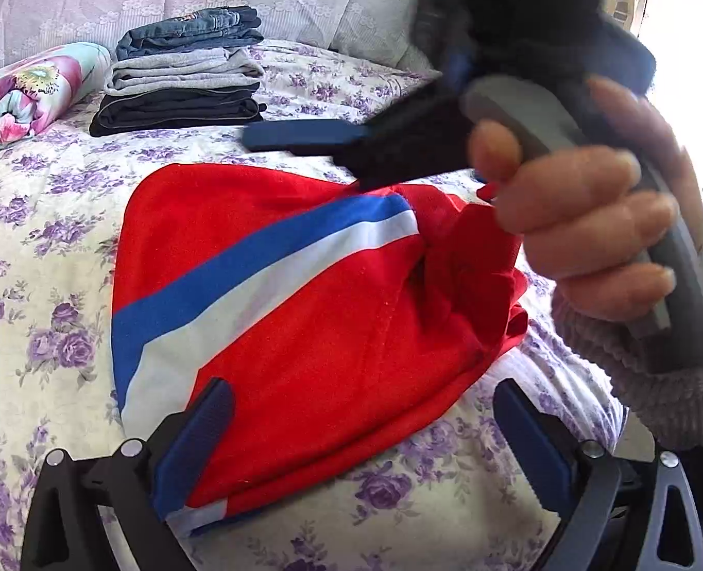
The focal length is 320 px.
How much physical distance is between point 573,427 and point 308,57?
0.89 metres

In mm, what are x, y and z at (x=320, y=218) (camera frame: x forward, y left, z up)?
(160, 16, 34)

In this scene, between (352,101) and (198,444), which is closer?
(198,444)

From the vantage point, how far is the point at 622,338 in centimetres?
8.1

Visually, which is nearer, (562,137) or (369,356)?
(562,137)

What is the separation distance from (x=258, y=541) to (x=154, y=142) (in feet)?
1.33

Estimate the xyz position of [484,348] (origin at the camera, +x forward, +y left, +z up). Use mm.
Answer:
(147, -67, -32)

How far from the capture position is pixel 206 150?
12.40 inches

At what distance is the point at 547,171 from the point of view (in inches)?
2.75

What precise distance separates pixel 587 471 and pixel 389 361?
0.283ft

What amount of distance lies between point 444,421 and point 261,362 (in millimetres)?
87

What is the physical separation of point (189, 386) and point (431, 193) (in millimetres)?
177

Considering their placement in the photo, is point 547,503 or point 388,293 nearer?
point 547,503

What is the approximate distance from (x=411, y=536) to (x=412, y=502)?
0.048ft

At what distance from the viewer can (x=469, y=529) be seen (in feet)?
0.30

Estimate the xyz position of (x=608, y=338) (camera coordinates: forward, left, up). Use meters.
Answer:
(0.088, -0.095, -0.019)

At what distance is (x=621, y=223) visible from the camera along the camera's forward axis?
0.06m

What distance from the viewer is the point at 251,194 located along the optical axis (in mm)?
164

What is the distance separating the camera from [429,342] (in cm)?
13.9

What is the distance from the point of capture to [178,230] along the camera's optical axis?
138 mm

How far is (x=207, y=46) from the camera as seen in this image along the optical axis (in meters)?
0.34

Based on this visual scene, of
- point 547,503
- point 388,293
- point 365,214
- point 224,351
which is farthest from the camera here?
point 365,214

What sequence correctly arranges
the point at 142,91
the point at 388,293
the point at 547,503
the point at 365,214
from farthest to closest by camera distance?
1. the point at 142,91
2. the point at 365,214
3. the point at 388,293
4. the point at 547,503
